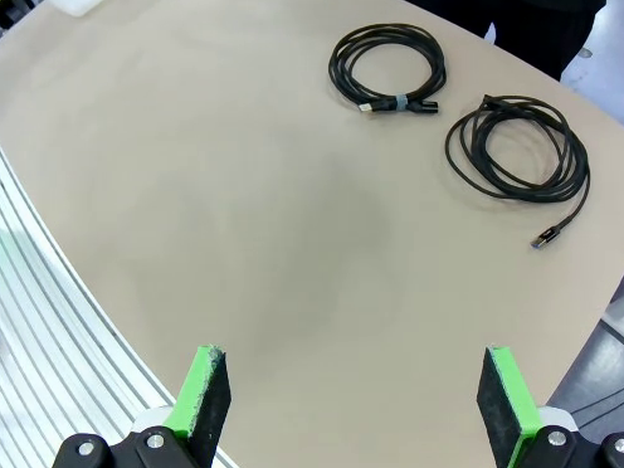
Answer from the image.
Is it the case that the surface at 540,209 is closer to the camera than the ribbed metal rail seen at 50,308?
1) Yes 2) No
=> 1
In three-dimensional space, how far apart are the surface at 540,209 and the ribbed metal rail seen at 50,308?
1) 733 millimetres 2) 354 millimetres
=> 1
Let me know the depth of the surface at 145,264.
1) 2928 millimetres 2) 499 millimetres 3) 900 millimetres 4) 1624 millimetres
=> 2
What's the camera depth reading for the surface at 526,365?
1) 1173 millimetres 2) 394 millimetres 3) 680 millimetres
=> 2
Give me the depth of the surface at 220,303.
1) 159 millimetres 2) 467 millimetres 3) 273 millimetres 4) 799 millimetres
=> 2
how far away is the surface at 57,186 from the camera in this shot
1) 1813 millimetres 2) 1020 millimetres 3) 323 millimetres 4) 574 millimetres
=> 4
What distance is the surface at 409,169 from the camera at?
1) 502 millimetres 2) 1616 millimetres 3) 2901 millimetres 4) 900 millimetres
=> 1
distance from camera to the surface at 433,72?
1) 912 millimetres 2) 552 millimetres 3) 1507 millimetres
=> 2
